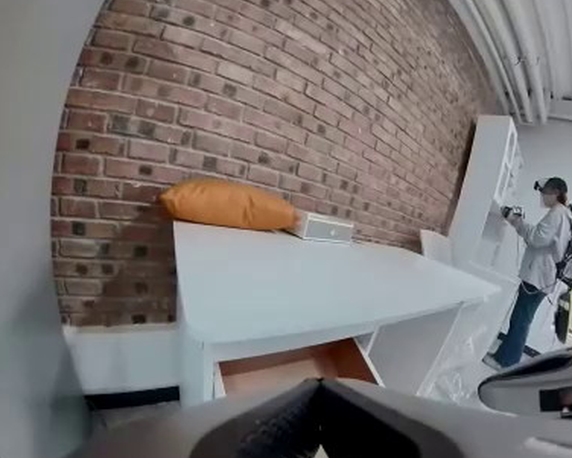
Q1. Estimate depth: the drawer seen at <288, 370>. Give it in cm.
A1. 42

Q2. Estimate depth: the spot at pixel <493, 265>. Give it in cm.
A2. 181

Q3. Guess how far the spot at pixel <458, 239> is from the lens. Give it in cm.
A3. 146

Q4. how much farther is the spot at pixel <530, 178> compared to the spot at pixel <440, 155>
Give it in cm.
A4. 54

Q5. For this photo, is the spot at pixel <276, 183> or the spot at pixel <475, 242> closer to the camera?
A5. spot at pixel <276, 183>

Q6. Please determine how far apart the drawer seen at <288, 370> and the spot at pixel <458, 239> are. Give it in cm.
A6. 168

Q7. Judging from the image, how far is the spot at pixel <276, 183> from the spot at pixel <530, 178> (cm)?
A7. 314

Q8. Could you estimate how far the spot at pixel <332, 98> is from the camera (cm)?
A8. 87

